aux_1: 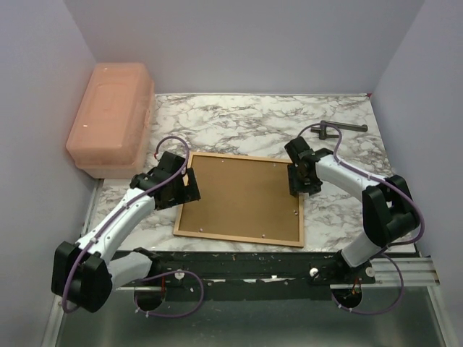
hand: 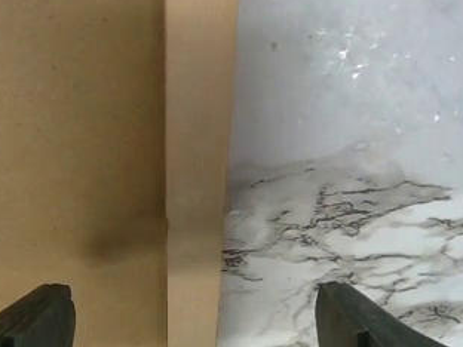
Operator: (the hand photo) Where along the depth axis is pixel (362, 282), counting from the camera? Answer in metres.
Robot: 0.188 metres.
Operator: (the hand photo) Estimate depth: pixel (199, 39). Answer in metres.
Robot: 0.129 metres.
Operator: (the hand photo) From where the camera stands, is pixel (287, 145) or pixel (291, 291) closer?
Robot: Pixel (287, 145).
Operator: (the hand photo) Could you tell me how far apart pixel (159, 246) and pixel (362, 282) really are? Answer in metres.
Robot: 0.068 metres.
